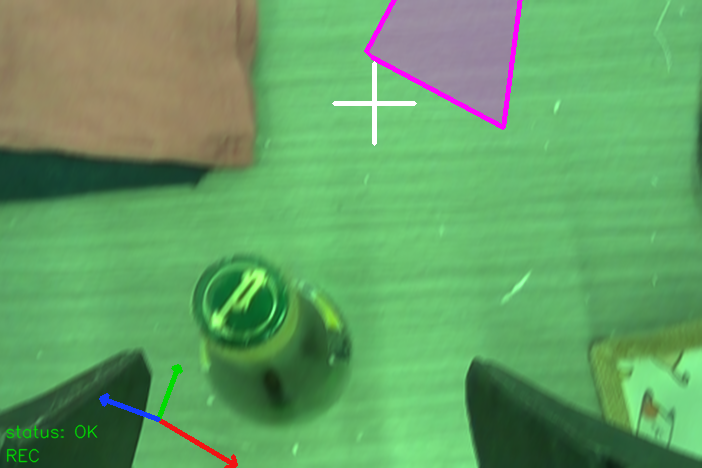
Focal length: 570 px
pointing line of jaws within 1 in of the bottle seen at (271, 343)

Yes

